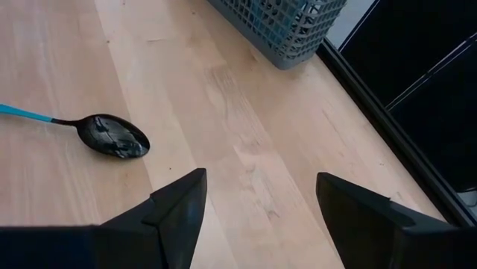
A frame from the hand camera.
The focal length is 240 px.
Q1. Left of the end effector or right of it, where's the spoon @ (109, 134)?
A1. left

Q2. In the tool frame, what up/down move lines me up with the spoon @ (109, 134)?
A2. 2.4 centimetres down

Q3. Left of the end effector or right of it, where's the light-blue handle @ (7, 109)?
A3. left

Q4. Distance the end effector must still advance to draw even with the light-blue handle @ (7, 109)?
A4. about 12.0 centimetres

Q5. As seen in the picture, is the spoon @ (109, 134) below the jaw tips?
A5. no

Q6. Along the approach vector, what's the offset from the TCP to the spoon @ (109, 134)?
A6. about 11.8 centimetres

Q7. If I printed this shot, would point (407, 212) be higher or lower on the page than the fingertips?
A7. lower

